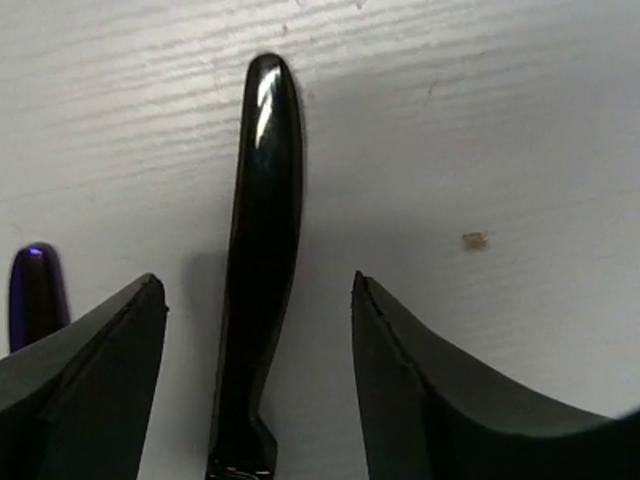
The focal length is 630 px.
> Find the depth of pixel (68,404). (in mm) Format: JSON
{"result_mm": 81}
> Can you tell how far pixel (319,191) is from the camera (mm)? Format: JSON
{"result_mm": 159}
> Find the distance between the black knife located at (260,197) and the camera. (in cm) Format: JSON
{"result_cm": 15}
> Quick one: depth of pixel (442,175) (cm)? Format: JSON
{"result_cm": 16}
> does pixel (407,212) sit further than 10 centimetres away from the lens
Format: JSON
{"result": true}
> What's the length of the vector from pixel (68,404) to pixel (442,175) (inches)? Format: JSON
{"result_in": 4}
